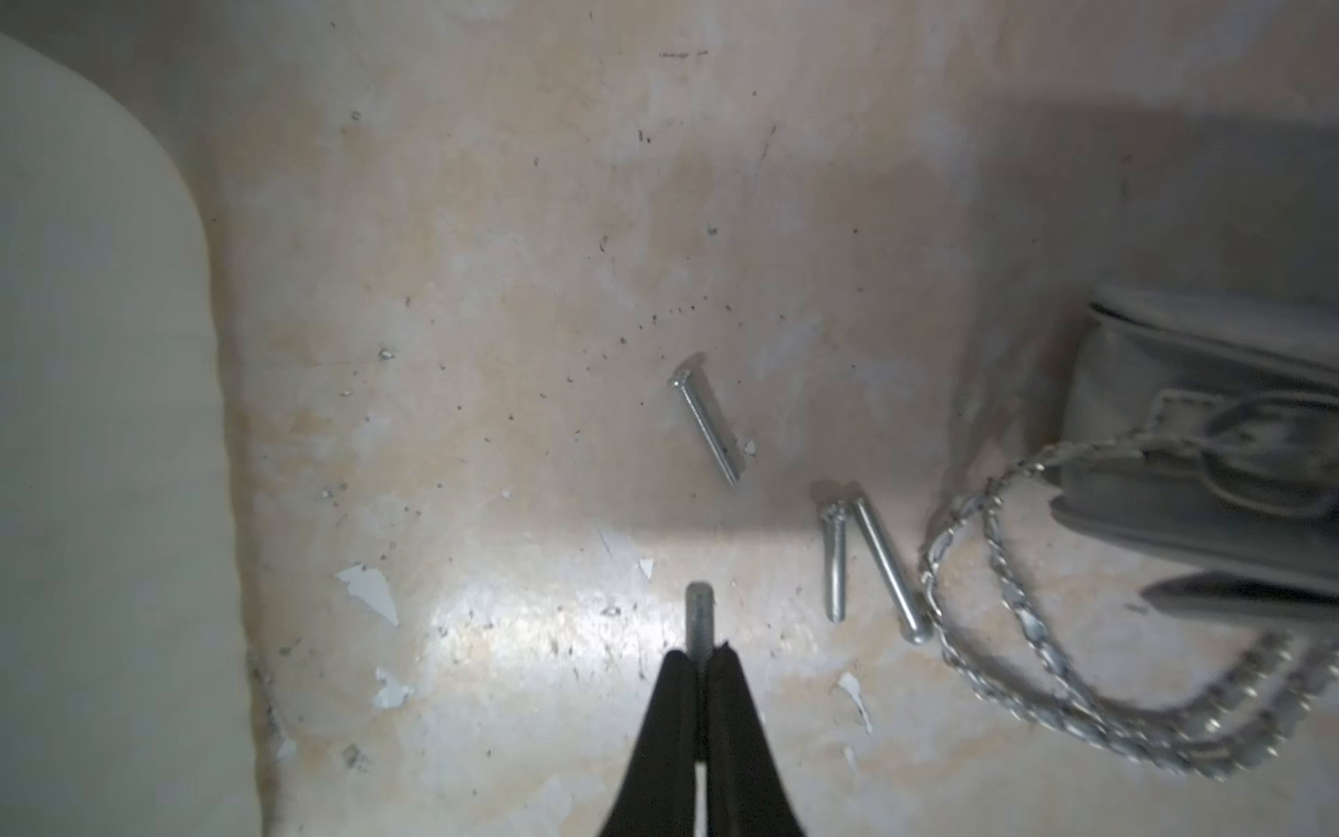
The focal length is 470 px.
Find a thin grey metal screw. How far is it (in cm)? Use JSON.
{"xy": [681, 381], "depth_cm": 12.8}
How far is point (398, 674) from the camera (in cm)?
13.5
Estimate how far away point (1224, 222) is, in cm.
12.9
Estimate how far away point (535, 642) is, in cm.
13.5
